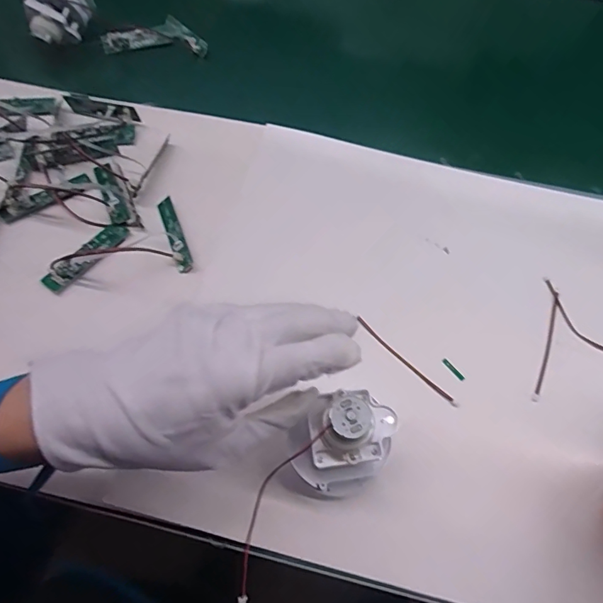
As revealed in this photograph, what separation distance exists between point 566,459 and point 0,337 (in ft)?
1.498

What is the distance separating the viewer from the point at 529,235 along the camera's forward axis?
16.51 inches

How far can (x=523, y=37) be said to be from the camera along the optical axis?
123.5 centimetres

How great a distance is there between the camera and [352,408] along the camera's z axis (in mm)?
259

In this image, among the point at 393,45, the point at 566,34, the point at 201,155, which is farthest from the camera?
the point at 393,45

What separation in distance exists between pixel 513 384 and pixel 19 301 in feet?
1.351

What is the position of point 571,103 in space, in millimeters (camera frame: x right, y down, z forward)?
(765, -560, 1268)

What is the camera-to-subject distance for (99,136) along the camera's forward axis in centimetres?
47.0

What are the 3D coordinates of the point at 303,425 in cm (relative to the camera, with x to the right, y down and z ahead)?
(0.1, 7.8, 28.8)

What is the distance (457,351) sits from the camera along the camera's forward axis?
37.1cm

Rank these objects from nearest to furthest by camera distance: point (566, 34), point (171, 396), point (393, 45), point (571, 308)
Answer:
point (171, 396), point (571, 308), point (566, 34), point (393, 45)

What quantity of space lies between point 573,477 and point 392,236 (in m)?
0.241

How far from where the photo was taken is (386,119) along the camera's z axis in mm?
1715

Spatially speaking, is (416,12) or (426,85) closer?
(416,12)

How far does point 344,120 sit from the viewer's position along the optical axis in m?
1.687

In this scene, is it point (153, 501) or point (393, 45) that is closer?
point (153, 501)

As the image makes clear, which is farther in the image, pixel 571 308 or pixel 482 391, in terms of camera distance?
pixel 571 308

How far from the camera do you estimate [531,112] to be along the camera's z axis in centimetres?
140.1

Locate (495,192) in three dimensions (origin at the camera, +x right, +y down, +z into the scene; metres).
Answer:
(0.189, -0.106, 0.438)

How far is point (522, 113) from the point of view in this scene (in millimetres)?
1429

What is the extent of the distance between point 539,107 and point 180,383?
1530 mm

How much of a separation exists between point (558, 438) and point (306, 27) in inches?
58.38

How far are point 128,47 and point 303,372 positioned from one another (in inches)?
21.18
